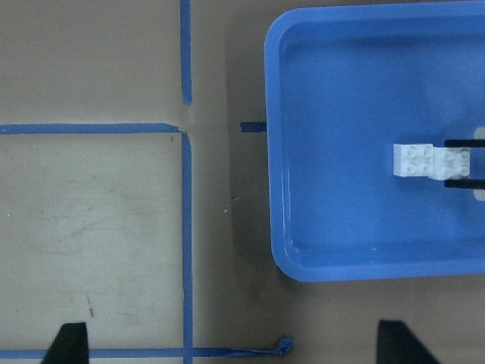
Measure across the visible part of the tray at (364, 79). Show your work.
Actual size ≈ 26.6 cm
Edges: (392, 4), (402, 276)
Size in pixels = √((402 − 392)² + (276 − 4)²) = 272 px
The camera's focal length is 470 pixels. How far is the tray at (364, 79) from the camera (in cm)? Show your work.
Depth = focal length × actual size / size in pixels = 470 × 26.6 / 272 = 46.0 cm
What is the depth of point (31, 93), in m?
0.487
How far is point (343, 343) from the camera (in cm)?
50.8
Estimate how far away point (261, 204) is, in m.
0.496
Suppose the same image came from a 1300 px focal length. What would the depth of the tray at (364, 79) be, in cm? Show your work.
Depth = focal length × actual size / size in pixels = 1300 × 26.6 / 272 = 127.1 cm
